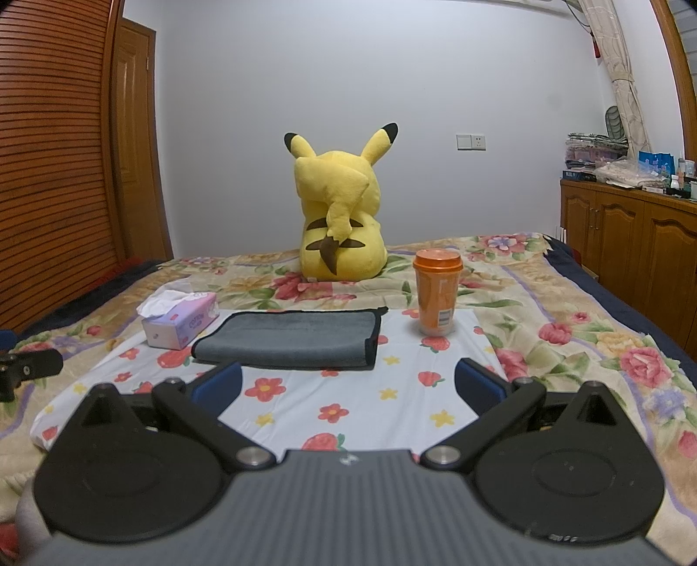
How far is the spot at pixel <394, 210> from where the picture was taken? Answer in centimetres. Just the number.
180.6

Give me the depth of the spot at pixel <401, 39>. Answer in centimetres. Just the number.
143.7

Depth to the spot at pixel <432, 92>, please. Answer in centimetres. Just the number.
154.0

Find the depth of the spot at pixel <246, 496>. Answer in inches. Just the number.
1.8

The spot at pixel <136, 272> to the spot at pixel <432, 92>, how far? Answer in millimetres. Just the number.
1698

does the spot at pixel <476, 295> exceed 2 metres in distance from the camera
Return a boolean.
false

